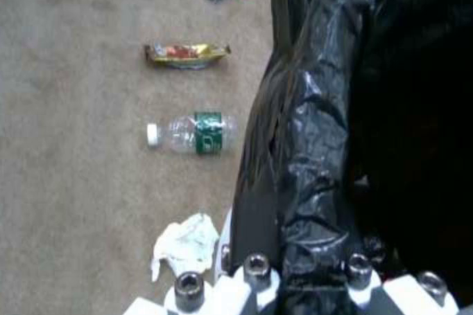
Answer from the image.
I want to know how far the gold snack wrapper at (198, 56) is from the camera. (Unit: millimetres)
796 millimetres.
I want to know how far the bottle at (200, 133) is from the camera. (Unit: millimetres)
651 millimetres.
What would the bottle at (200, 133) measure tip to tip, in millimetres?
Roughly 173 millimetres.
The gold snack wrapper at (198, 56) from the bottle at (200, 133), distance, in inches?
Somewhere around 8.4 inches.
